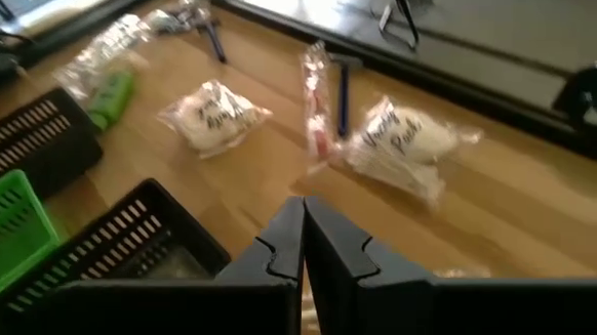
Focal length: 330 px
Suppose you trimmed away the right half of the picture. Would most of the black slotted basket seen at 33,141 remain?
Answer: yes
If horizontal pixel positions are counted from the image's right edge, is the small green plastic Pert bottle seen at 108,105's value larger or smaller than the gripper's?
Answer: larger
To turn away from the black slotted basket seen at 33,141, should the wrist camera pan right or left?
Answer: right
